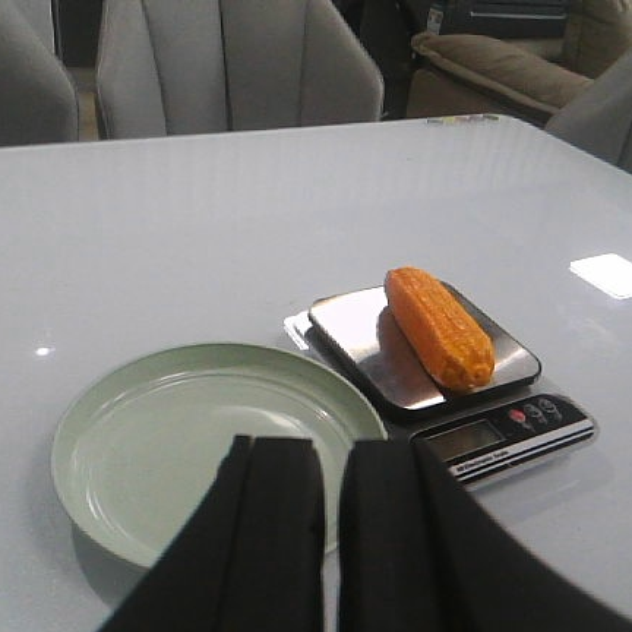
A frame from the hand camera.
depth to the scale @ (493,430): 0.48 metres
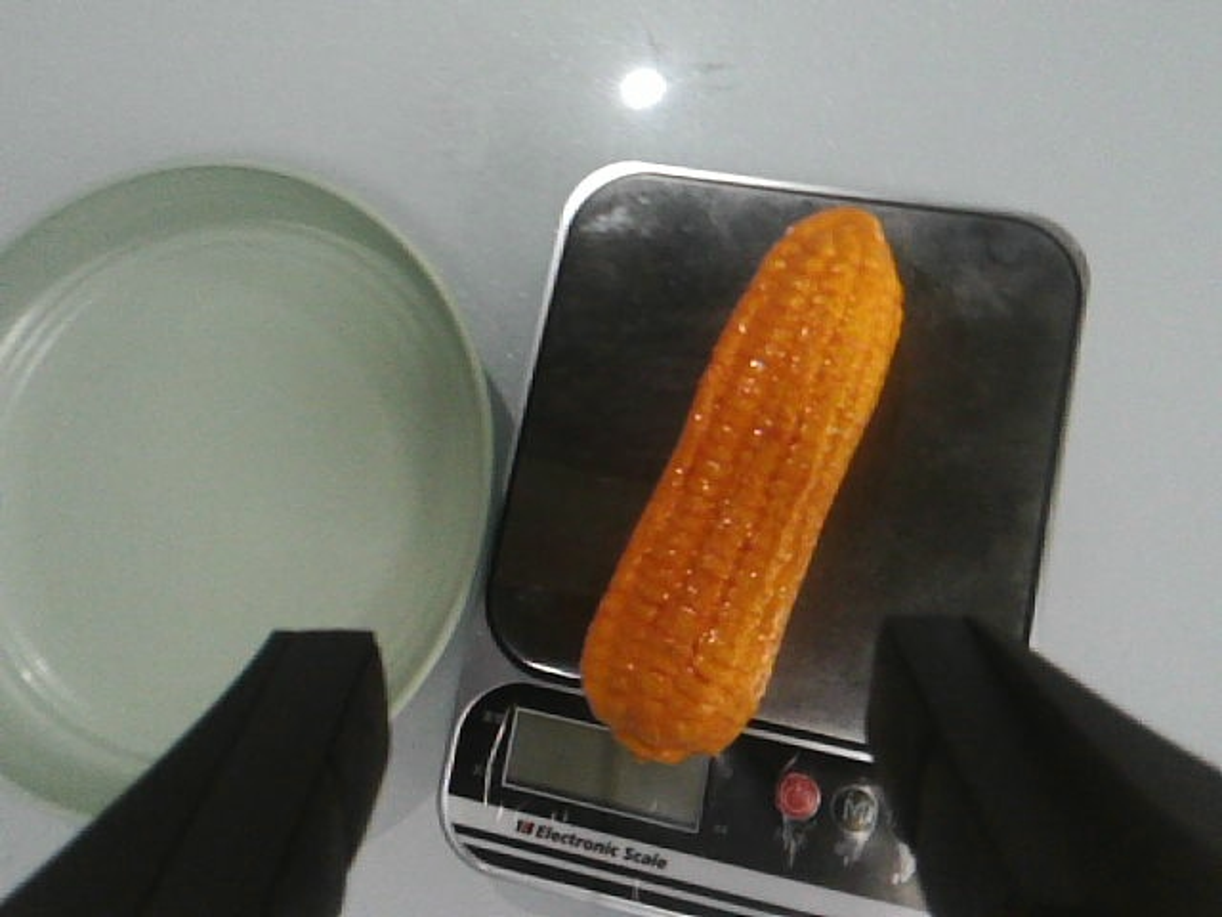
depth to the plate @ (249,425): 0.30 metres
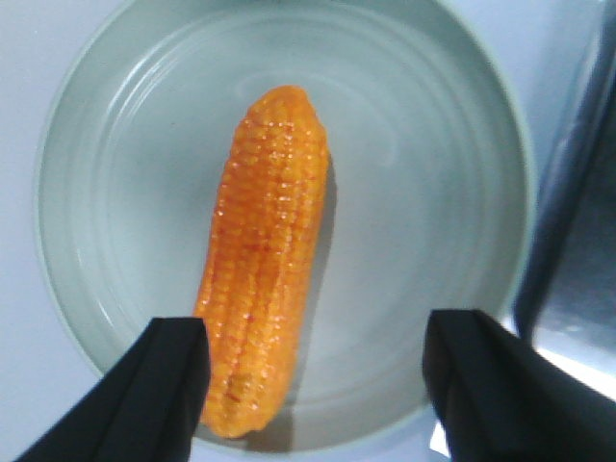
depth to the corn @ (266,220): 0.17 metres
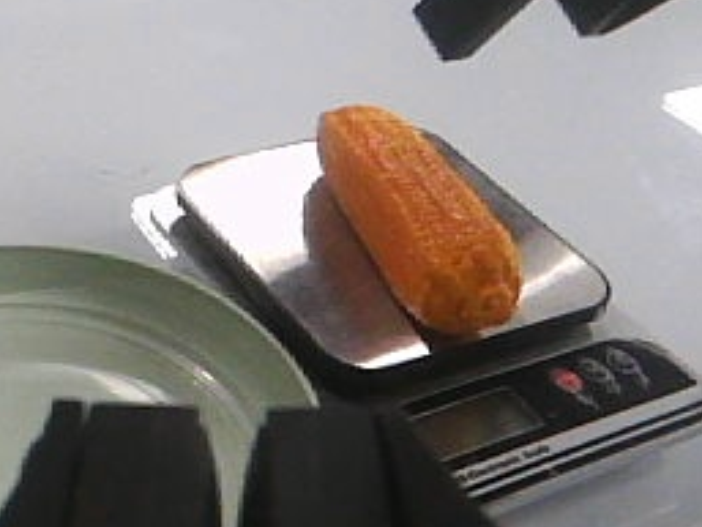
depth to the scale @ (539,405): 0.48 metres
